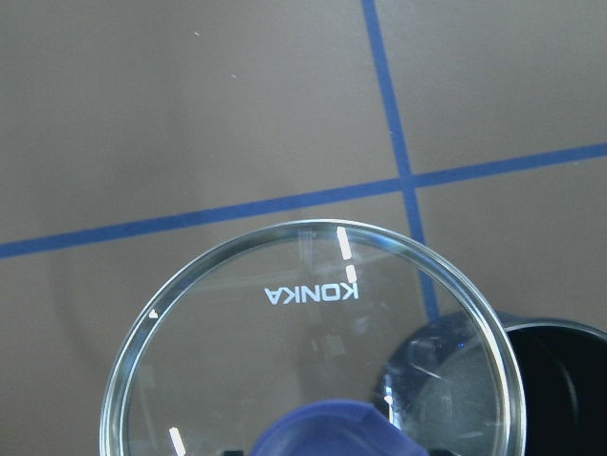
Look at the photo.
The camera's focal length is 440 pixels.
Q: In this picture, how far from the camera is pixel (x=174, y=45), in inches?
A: 13.1 in
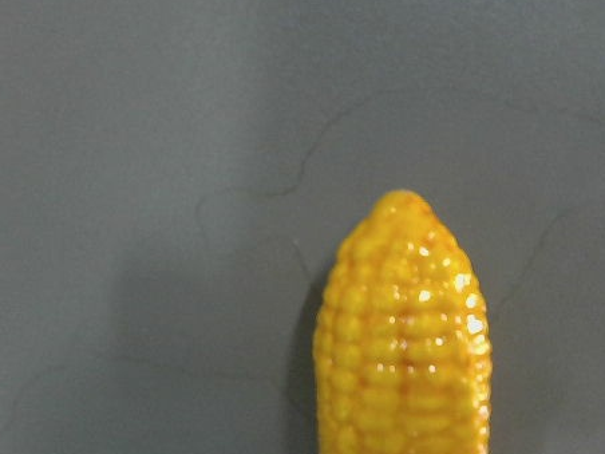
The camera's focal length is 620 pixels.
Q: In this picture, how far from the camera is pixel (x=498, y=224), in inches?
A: 5.9 in
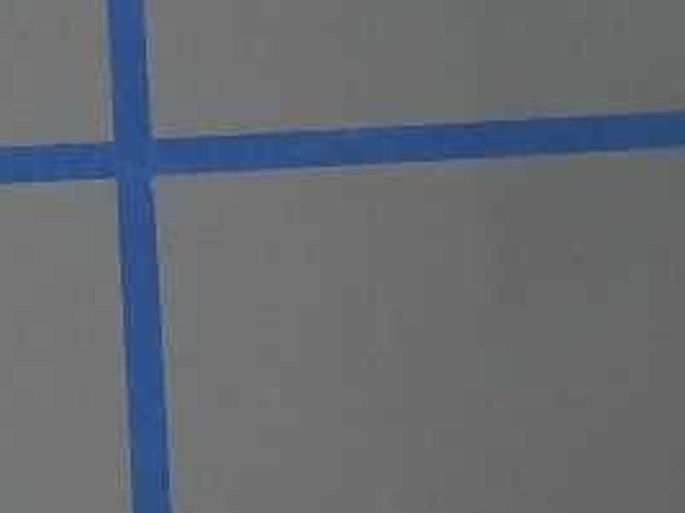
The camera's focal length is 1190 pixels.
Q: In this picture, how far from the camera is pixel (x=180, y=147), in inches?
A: 12.5 in
